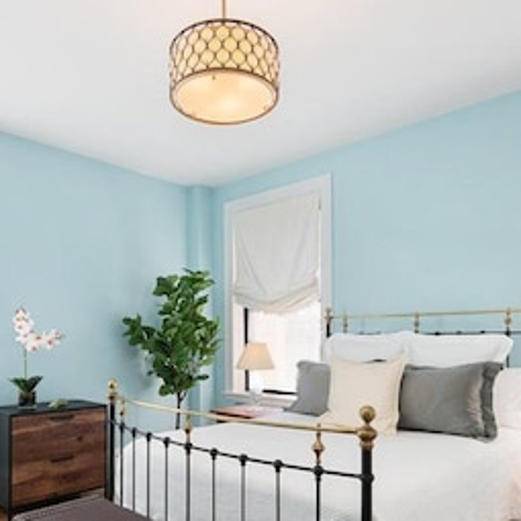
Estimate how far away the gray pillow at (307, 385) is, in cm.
350.0
